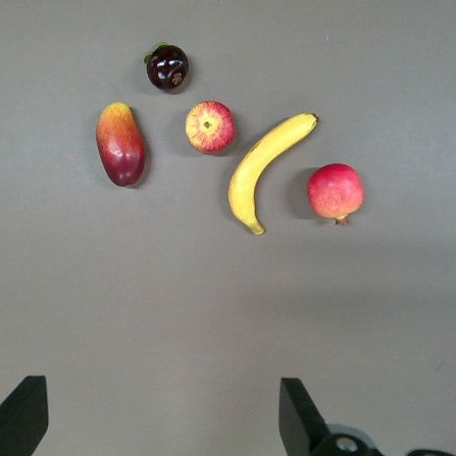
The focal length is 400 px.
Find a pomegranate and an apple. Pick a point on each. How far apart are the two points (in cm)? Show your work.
Pomegranate: pixel (335, 191), depth ≈ 53.7 cm
Apple: pixel (208, 122), depth ≈ 54.6 cm
Offset in the image plane ≈ 19.7 cm
Depth offset = 54.6 - 53.7 = 0.9 cm
Total distance = √(offset in the image plane² + depth offset²) = √(19.7² + 0.9²) = 19.7 cm
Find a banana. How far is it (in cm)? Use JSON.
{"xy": [288, 133], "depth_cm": 56.3}
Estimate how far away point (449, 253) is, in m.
0.605
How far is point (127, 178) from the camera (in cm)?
58.6
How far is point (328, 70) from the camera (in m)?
0.581
